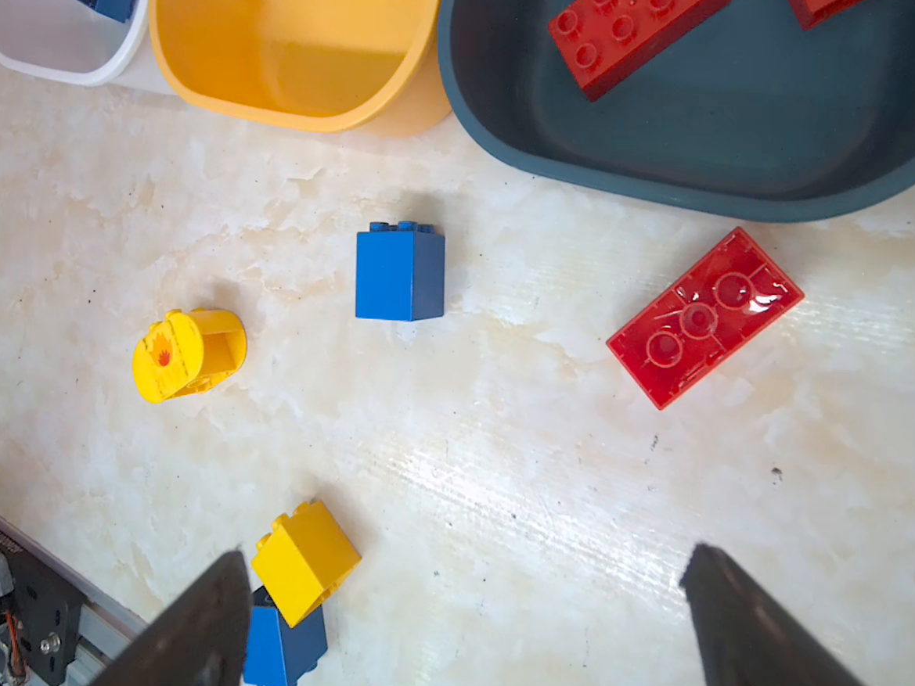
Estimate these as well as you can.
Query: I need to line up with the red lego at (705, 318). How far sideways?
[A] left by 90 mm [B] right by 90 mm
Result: [B] right by 90 mm
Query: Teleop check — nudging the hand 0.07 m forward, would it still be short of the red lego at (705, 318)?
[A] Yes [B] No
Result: [A] Yes
